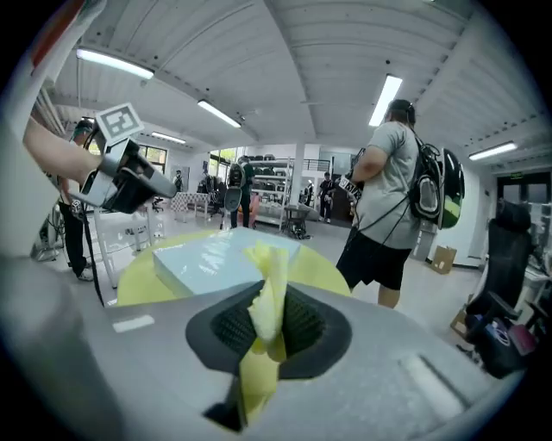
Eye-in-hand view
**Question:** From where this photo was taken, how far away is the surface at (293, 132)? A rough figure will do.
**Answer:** About 336 cm.

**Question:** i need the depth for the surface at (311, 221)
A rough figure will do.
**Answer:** 369 cm.

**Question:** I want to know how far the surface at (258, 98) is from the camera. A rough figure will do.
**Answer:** Maybe 206 cm.

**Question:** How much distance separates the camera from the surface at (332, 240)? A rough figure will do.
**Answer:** Roughly 305 cm from the viewpoint.

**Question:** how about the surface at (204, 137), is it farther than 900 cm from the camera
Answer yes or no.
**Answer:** No

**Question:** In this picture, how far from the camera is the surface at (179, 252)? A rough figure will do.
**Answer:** Maybe 24 cm.

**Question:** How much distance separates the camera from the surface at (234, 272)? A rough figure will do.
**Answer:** Depth: 23 cm.

